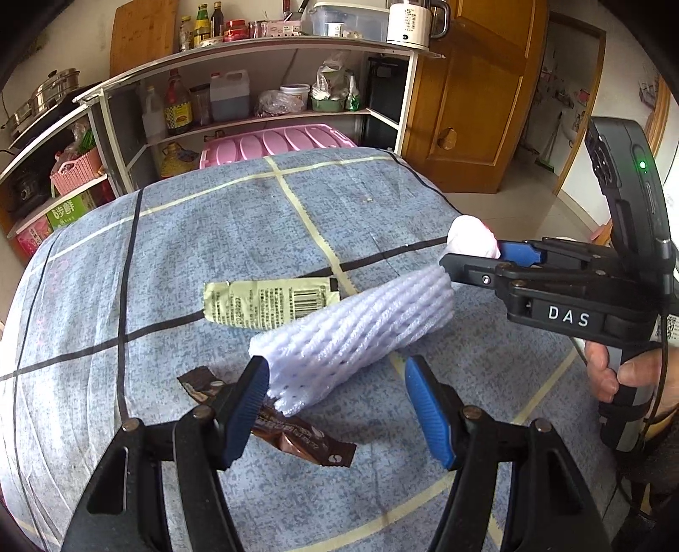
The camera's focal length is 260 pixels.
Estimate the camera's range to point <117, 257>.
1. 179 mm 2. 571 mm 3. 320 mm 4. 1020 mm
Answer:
1. 179 mm
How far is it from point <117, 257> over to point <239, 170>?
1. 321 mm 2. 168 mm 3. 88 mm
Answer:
2. 168 mm
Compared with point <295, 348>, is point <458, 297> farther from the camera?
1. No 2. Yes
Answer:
2. Yes
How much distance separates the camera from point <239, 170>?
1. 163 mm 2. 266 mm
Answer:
2. 266 mm
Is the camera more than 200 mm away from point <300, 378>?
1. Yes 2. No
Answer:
2. No
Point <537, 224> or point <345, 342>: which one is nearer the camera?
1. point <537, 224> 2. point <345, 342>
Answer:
2. point <345, 342>
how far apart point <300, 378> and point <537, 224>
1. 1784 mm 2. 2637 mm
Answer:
1. 1784 mm
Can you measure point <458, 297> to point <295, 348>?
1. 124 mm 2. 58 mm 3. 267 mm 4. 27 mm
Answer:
1. 124 mm
